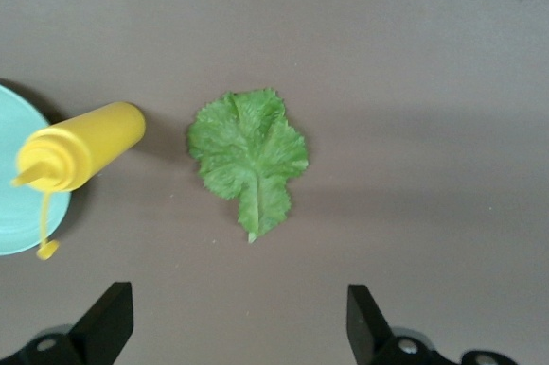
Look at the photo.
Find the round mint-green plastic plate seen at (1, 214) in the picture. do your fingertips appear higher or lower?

lower

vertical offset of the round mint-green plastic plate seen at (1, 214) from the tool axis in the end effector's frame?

down by 0.031 metres

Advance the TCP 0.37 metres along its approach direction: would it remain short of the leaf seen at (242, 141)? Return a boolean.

false

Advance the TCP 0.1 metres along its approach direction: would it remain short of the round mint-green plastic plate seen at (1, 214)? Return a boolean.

true

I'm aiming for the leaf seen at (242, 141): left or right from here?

left

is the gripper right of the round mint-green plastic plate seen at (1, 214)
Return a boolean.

true

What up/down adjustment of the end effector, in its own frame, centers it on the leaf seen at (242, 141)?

up by 0.053 metres

